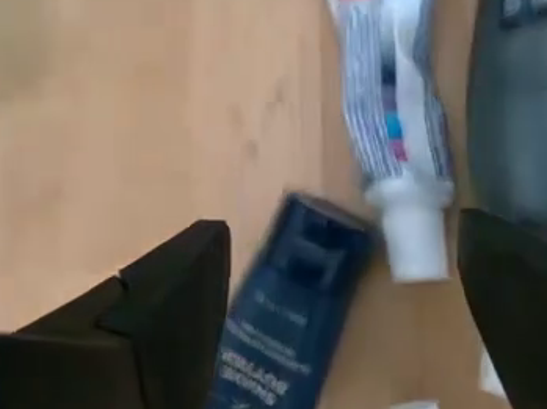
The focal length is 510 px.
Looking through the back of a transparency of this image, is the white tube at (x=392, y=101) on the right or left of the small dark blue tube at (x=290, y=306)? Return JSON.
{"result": "left"}
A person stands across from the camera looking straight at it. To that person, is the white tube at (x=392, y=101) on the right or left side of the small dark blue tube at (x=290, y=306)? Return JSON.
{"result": "left"}
